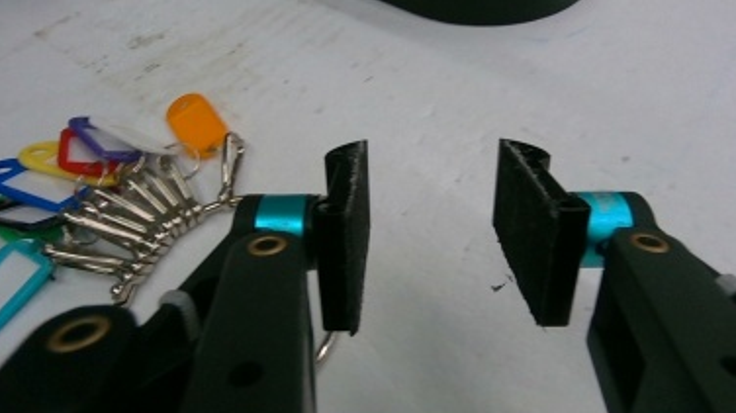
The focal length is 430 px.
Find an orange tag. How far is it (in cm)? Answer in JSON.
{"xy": [196, 124], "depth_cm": 20.3}
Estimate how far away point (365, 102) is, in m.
0.213
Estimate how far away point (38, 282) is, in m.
0.159
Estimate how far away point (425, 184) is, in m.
0.180
